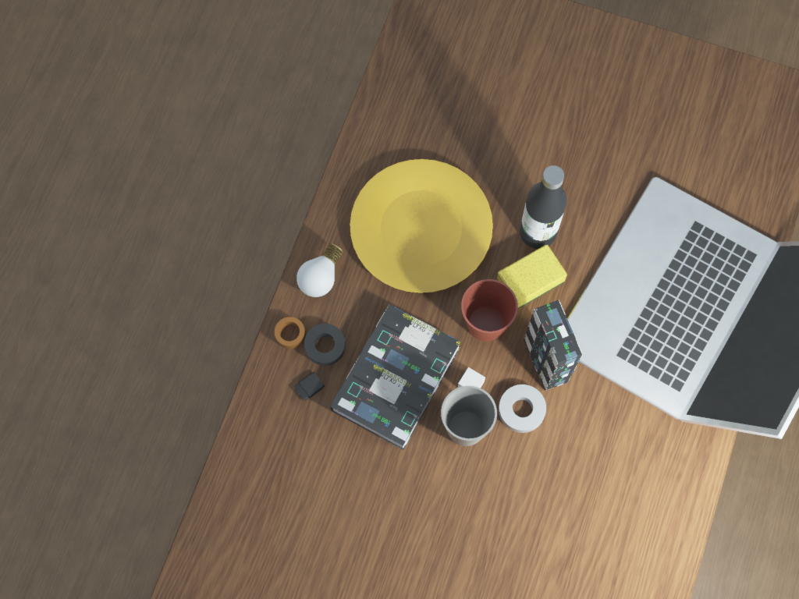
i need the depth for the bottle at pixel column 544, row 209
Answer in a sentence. From where the picture was taken, the bottle at pixel column 544, row 209 is about 1.8 m away.
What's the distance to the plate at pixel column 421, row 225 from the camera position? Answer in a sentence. The plate at pixel column 421, row 225 is at a depth of 1.9 m.
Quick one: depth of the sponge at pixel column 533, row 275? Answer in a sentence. The distance between the lens and the sponge at pixel column 533, row 275 is 1.9 m.
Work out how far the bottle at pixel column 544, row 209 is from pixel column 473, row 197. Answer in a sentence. Between the bottle at pixel column 544, row 209 and pixel column 473, row 197, the distance is 0.2 m.
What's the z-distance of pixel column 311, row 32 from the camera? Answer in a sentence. From the lens, pixel column 311, row 32 is about 2.7 m away.
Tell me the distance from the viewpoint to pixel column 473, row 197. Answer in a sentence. The z-distance from the camera to pixel column 473, row 197 is 1.9 m.
